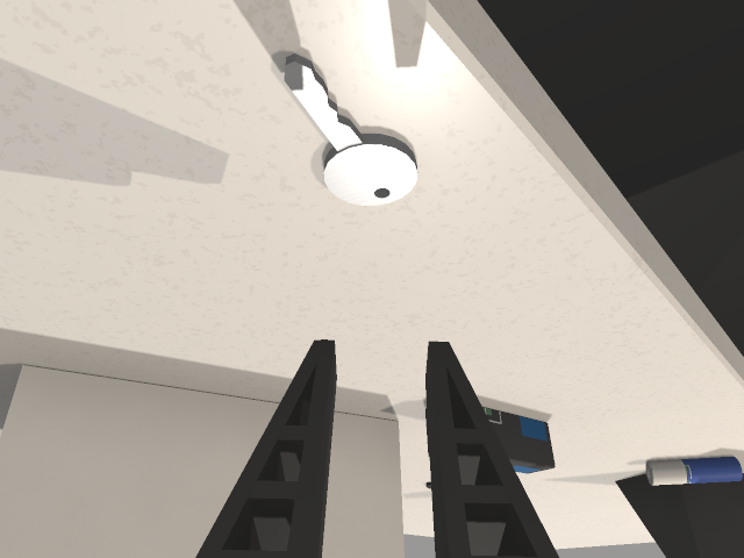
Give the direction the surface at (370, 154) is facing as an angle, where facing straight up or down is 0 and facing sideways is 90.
approx. 0°
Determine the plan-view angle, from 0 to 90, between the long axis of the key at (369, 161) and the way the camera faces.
approx. 15°
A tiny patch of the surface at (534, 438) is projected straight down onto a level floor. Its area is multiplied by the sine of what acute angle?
approx. 0°
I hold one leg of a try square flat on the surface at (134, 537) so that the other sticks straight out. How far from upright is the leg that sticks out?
approx. 90°
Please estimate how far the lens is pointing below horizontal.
approx. 30°
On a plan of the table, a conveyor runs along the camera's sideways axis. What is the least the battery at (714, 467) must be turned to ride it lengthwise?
approx. 10°
